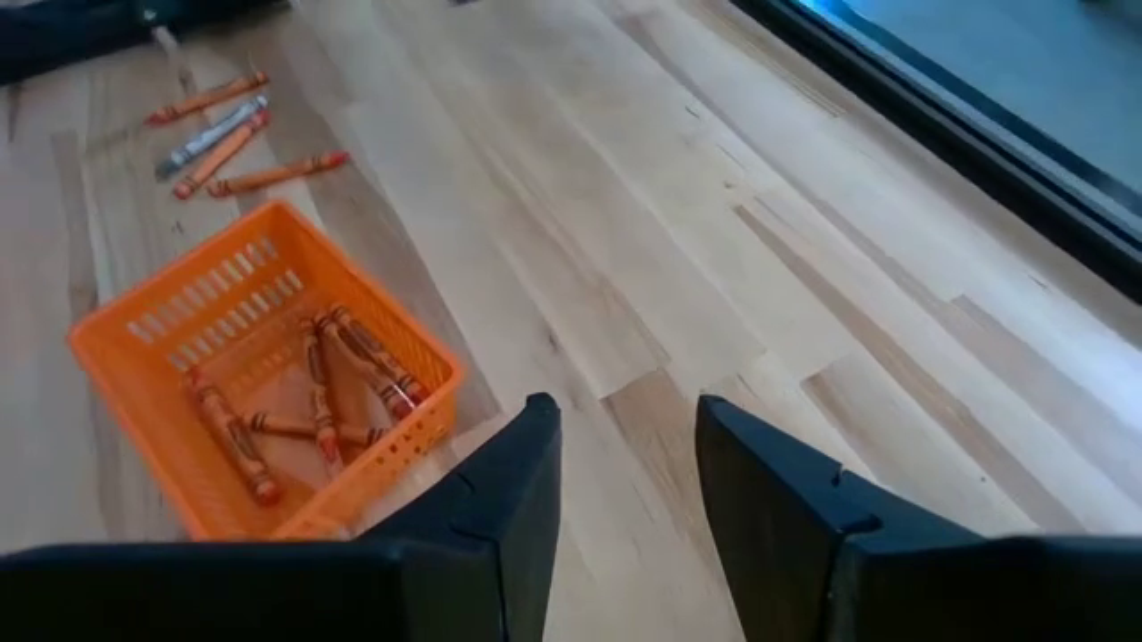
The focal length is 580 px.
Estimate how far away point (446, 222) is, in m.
0.358
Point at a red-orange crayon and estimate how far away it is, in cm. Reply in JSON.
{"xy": [239, 136], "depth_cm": 40.6}
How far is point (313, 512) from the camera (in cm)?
21.1
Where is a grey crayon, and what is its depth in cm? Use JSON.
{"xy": [204, 141], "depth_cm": 40.0}
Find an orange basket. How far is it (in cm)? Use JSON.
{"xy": [207, 318], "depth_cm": 29.5}
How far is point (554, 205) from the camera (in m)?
0.361
